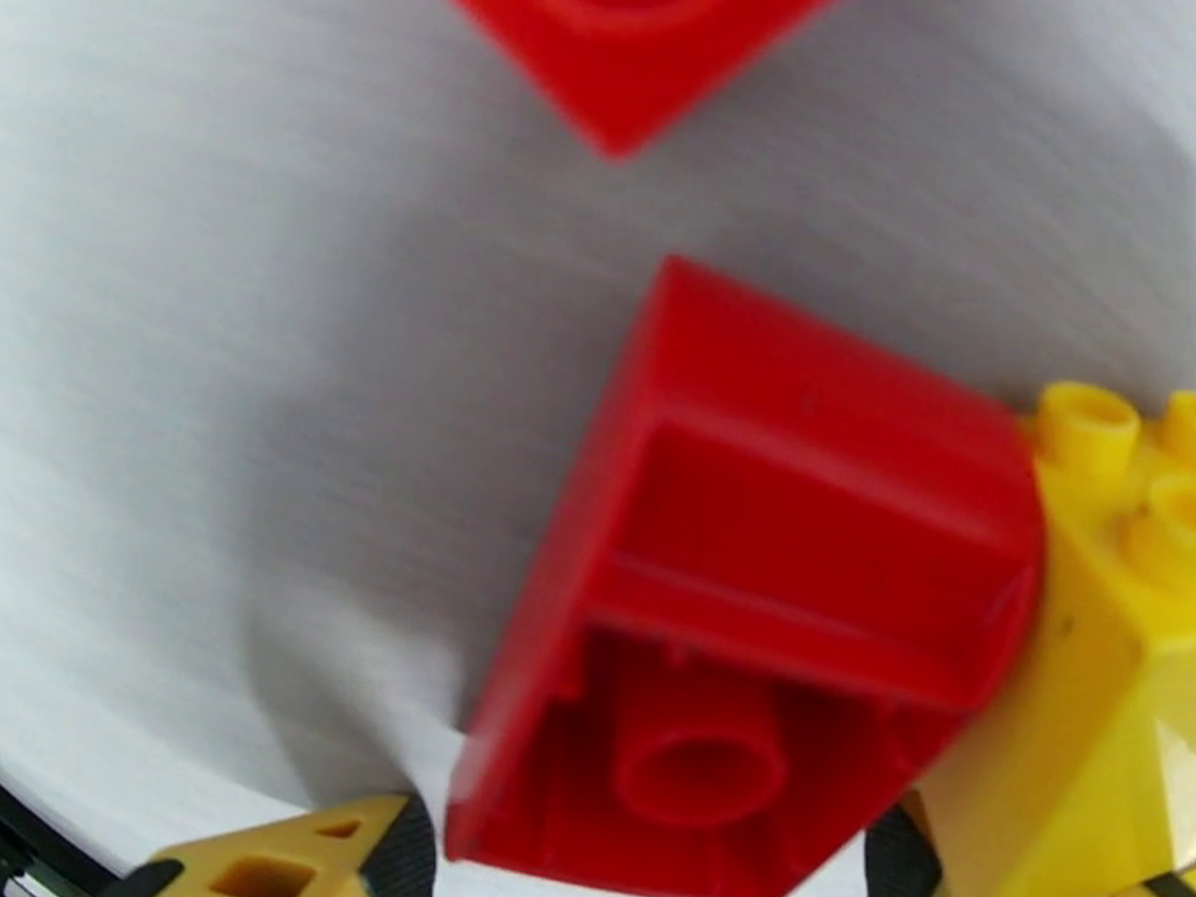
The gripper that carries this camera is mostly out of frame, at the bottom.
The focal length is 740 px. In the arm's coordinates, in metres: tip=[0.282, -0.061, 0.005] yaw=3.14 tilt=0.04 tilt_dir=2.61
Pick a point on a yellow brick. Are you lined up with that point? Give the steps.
Yellow brick: pixel (1156, 671)
Going straight down, the gripper lands at: (641, 842)
Error right in the image ≈ 0.028 m
Error up in the image ≈ 0.059 m
Image right, in the arm's axes = (cos(yaw), sin(yaw)) = (cos(3.14), sin(3.14)) = (-1.000, 0.002)
Image up, in the arm's axes = (-sin(yaw), cos(yaw)) = (-0.002, -1.000)
Move = error right · image right + error up · image up = 0.028 · (-1.000, 0.002) + 0.059 · (-0.002, -1.000) = (-0.028, -0.059) m
Goal = tip + move = (0.282, -0.061) + (-0.028, -0.059) = (0.254, -0.120) m
Distance to move = √((-0.028)² + (-0.059)²) = 0.065 m
Lined up (within 0.02 m)? 0.065 ≥ 0.02, so no
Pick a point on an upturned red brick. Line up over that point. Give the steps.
Upturned red brick: pixel (743, 618)
Going straight down, the gripper lands at: (641, 842)
Error right in the image ≈ 0.003 m
Error up in the image ≈ 0.058 m
Image right, in the arm's axes = (cos(yaw), sin(yaw)) = (cos(3.14), sin(3.14)) = (-1.000, 0.002)
Image up, in the arm's axes = (-sin(yaw), cos(yaw)) = (-0.002, -1.000)
Move = error right · image right + error up · image up = 0.003 · (-1.000, 0.002) + 0.058 · (-0.002, -1.000) = (-0.003, -0.058) m
Goal = tip + move = (0.282, -0.061) + (-0.003, -0.058) = (0.279, -0.119) m
Distance to move = √((-0.003)² + (-0.058)²) = 0.058 m
Already lined up (within 0.02 m)? 0.058 ≥ 0.02, so no
